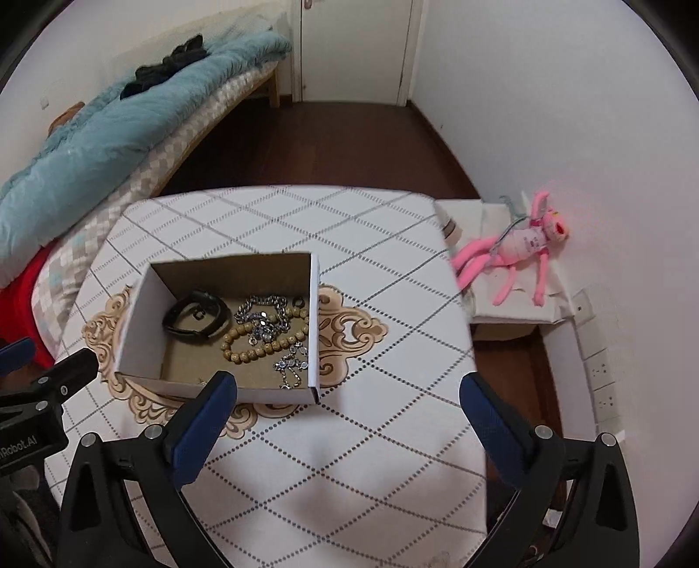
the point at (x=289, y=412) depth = 22.4 cm
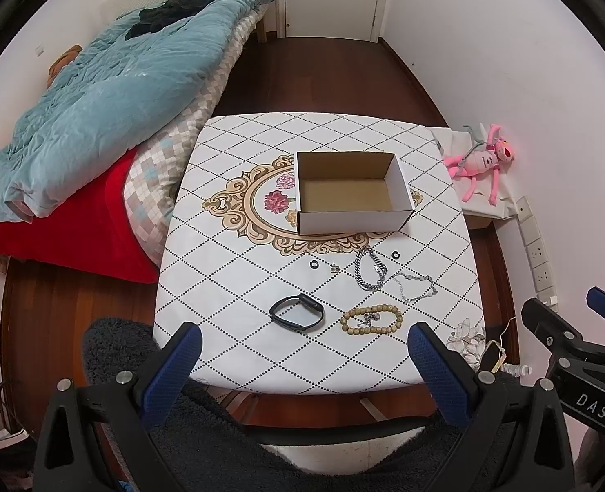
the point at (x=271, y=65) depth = 142.2 cm
